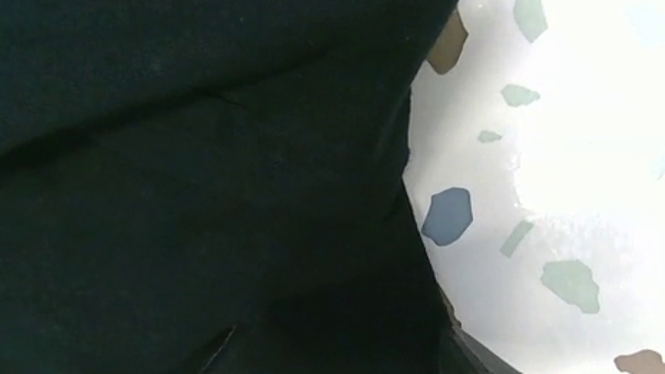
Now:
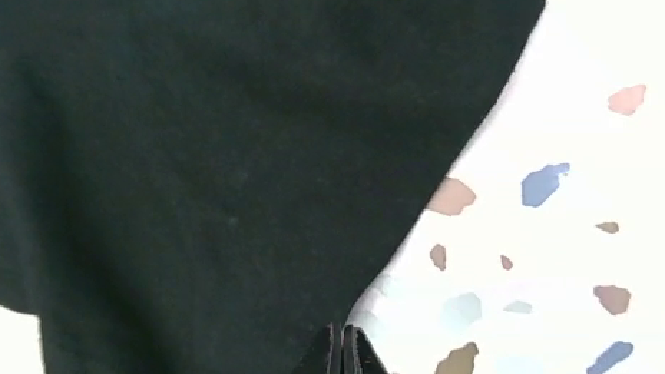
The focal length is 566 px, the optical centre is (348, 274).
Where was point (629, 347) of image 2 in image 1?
out of view
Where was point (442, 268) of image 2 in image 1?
out of view
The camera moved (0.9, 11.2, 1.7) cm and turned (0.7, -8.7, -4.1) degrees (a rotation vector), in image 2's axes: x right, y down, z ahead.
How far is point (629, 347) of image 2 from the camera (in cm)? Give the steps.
In image 1: out of view, so can't triangulate
Depth ≈ 16.6 cm
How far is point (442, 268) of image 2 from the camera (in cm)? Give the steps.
In image 1: out of view, so can't triangulate
Depth ≈ 17.3 cm
